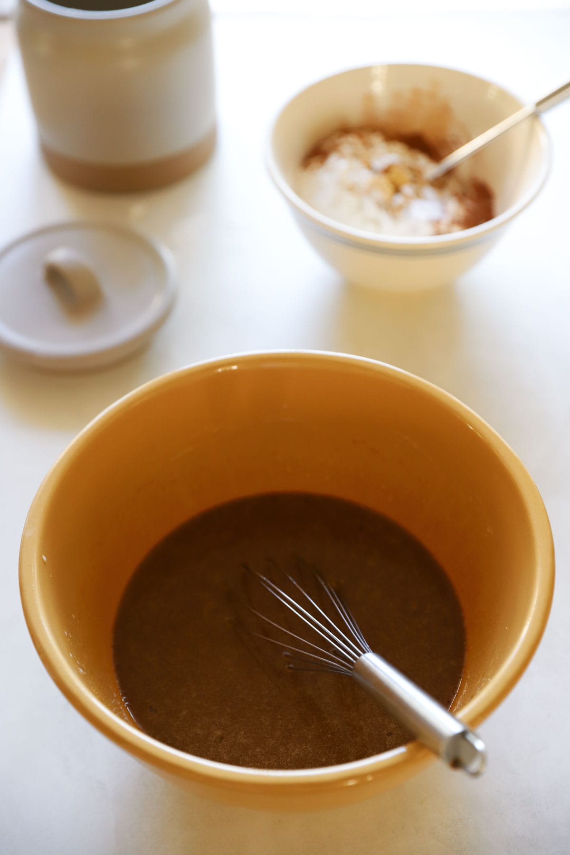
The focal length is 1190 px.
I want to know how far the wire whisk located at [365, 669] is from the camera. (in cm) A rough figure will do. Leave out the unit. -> 50
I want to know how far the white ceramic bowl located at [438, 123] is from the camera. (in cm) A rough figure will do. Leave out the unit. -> 84
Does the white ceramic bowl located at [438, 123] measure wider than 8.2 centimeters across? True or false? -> true
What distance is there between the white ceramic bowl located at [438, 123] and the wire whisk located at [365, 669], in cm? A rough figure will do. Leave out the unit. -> 47
